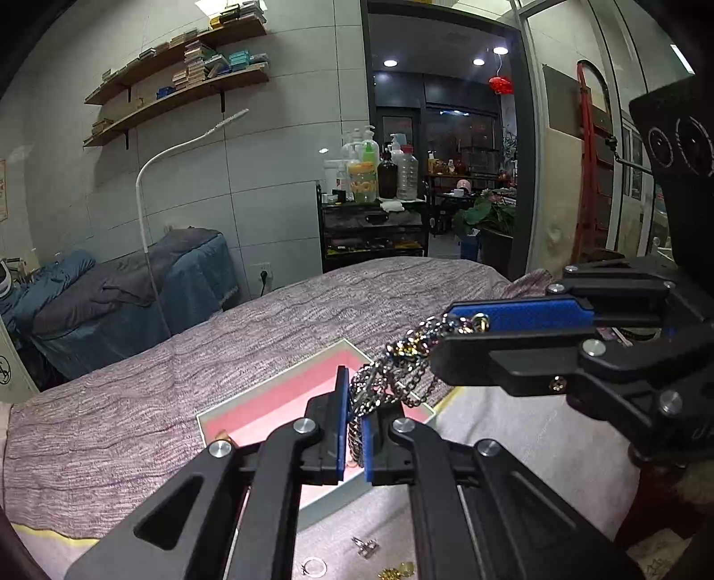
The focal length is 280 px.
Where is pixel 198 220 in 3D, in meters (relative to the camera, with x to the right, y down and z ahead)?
(-0.869, -0.451, 1.287)

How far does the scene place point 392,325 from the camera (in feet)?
1.375

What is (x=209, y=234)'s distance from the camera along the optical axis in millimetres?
1112

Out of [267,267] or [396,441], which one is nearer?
[396,441]

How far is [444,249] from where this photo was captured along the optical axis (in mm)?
3130

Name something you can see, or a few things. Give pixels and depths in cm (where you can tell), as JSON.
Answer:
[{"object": "silver chain necklace", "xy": [393, 370]}, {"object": "bottle cart", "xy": [371, 223], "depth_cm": 82.1}, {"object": "small silver ring", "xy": [313, 567]}, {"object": "silver clip", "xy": [365, 544]}, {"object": "pale green box", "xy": [321, 500], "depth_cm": 16.9}]

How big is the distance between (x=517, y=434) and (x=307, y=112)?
1.437 metres

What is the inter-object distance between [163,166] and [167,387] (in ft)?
4.618

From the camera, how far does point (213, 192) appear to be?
48.40 inches

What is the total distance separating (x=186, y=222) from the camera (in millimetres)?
1282

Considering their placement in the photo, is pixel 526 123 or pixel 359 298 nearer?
pixel 359 298

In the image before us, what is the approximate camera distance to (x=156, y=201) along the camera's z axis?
1.193m

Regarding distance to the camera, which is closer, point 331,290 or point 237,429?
point 237,429

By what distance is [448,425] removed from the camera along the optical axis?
0.248 meters

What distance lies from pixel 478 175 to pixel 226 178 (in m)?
4.024

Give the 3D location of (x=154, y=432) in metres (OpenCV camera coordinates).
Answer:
(-0.274, 0.178, 0.265)

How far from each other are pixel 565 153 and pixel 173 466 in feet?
7.036

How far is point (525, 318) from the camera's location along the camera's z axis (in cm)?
8.5
